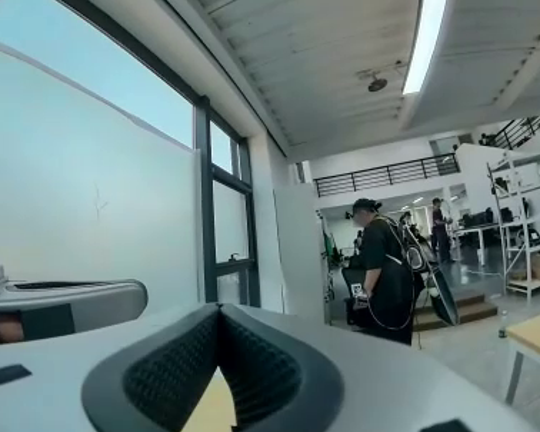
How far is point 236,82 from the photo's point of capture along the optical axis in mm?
1776

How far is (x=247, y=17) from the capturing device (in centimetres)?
128.1

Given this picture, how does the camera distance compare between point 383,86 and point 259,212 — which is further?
point 259,212

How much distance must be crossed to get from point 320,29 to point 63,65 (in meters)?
1.87

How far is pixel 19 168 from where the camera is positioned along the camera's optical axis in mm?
449

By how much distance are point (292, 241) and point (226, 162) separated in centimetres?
108.6

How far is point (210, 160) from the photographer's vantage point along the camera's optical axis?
1.67 meters

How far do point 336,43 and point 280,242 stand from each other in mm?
1983

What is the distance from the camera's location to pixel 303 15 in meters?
1.32

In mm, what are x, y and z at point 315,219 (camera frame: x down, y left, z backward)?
(38, -459, -2240)

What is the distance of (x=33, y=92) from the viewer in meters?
0.47

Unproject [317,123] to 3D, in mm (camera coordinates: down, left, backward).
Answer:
(-1314, -728, -3023)

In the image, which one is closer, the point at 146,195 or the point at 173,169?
the point at 146,195

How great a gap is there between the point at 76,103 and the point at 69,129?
0.15m

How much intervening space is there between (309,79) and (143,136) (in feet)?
6.00

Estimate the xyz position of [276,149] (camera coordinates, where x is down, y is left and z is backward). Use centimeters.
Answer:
(-94.0, -11.0, -302.3)

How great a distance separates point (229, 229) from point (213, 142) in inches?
34.46

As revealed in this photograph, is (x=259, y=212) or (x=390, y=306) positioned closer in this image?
(x=390, y=306)

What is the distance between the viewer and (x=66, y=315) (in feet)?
0.24

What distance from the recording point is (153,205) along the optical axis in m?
1.14

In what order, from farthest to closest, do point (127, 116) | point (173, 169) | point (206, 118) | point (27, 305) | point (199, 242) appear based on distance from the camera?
point (206, 118) > point (199, 242) > point (173, 169) > point (127, 116) > point (27, 305)

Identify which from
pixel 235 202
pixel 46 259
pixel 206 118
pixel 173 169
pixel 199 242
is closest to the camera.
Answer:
pixel 46 259

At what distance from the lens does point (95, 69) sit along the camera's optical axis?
78.3 cm
